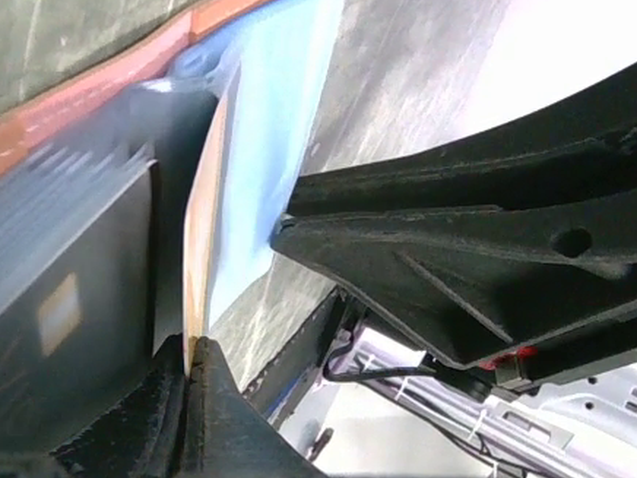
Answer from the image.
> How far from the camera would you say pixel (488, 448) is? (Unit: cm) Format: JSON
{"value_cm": 88.0}
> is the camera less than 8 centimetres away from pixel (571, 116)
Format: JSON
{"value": false}
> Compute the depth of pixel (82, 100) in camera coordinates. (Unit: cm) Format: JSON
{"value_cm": 9.5}
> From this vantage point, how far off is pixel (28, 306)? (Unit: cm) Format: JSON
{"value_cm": 9.0}
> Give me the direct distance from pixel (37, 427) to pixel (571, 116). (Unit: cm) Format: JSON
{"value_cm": 16.1}
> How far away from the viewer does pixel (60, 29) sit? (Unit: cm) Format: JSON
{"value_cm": 8.5}
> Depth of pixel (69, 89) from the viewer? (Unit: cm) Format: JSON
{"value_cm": 9.0}
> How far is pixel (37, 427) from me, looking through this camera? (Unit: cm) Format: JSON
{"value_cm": 10.4}
